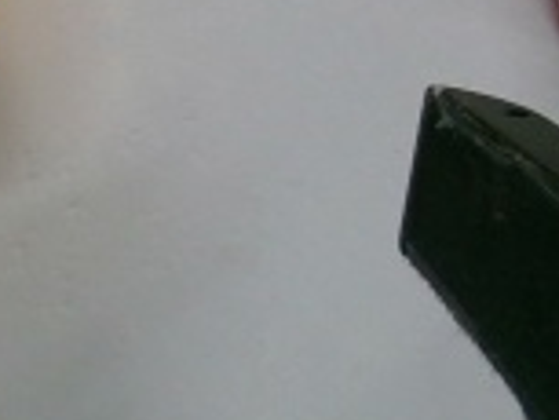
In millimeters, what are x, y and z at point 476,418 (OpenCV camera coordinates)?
(43, 47, 200)

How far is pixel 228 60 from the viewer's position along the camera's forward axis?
220 millimetres

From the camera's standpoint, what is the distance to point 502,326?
98 mm

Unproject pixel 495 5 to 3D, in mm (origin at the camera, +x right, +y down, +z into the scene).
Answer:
(65, -64, 266)

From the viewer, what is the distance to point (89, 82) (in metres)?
0.20

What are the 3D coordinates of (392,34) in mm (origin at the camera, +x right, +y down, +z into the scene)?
(32, -52, 246)

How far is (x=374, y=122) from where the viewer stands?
0.23 meters

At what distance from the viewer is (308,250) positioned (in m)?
0.20

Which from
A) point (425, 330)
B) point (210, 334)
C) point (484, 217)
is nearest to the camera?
point (484, 217)

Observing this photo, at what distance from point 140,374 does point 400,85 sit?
114mm

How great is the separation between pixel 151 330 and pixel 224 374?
0.061ft

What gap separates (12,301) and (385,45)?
133 millimetres

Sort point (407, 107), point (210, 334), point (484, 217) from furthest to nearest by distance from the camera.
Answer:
point (407, 107) → point (210, 334) → point (484, 217)

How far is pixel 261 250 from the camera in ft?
0.65

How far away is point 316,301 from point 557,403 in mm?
109

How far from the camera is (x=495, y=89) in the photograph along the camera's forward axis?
24.9cm

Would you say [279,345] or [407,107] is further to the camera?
[407,107]

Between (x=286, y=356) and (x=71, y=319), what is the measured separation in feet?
0.16

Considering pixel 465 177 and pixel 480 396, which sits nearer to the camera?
pixel 465 177

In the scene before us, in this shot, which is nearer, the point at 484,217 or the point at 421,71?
the point at 484,217

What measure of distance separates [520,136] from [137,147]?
0.12 meters

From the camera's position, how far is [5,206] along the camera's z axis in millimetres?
179

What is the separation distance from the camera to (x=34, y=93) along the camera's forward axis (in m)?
0.19
